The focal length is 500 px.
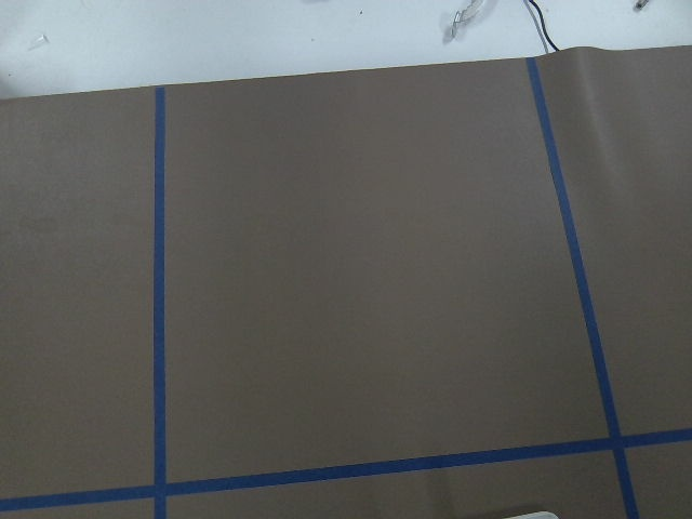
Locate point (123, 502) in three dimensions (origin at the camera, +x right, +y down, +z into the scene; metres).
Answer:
(-0.191, 0.206, 0.430)

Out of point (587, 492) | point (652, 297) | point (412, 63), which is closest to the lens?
point (587, 492)

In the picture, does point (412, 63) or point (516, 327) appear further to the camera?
point (412, 63)

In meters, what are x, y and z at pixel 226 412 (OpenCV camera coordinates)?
(-0.107, 0.134, 0.450)

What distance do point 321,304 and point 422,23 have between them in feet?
1.436

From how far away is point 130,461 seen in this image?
1.438ft

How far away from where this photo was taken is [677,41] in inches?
26.65

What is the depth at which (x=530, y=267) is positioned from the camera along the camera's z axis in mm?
485

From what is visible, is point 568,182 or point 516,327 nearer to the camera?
point 516,327

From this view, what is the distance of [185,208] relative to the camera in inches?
19.61

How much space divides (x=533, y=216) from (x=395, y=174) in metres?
0.143

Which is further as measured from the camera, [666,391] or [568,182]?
[568,182]

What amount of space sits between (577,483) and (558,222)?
24.0cm

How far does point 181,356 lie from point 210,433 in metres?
0.074

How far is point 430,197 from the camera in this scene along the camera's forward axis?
50.3 cm

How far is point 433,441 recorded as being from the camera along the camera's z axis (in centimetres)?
44.4

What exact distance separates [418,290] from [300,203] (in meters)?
0.145

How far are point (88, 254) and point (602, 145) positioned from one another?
52.8 centimetres

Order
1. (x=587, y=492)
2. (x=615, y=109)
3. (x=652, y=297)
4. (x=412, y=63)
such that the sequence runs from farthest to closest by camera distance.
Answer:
(x=412, y=63) > (x=615, y=109) > (x=652, y=297) > (x=587, y=492)

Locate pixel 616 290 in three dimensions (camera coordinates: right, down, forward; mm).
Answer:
(258, 27, 480)

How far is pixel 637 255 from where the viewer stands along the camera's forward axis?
1.604 ft

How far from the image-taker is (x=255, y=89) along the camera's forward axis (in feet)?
1.750

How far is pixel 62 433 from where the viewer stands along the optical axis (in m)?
0.444
